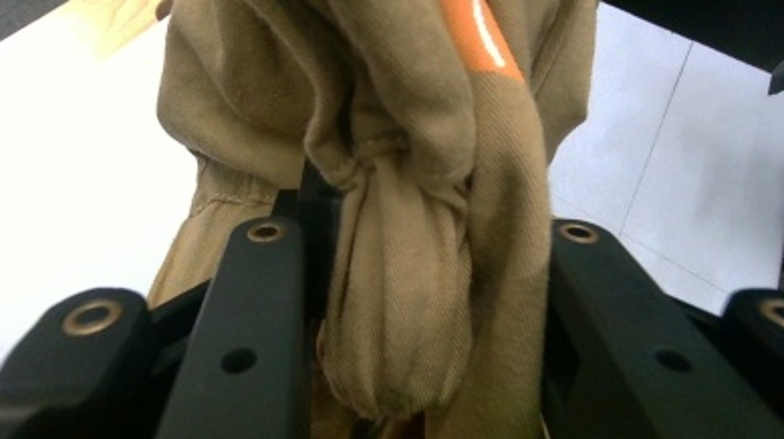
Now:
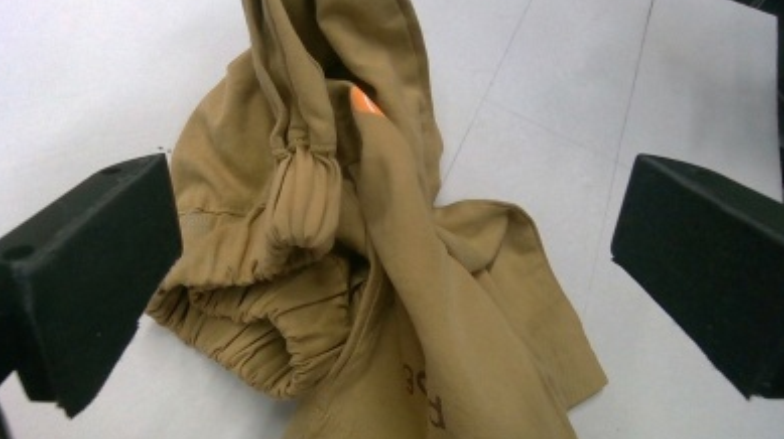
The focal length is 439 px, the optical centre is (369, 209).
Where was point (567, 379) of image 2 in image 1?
hidden
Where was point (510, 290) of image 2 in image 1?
hidden
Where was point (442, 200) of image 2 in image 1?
hidden
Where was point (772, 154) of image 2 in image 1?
[777, 232]
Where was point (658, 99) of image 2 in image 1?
[670, 173]
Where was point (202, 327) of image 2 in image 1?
hidden
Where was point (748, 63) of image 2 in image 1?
[769, 138]
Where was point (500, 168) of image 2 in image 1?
hidden
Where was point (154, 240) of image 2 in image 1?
on the gripper
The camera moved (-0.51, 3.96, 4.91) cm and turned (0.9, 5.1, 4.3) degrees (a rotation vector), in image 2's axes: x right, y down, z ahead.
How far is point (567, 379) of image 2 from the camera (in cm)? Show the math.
Match in image 1: hidden, so can't triangulate
Depth ≈ 19.4 cm
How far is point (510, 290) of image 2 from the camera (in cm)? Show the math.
Match in image 1: hidden, so can't triangulate
Depth ≈ 21.5 cm
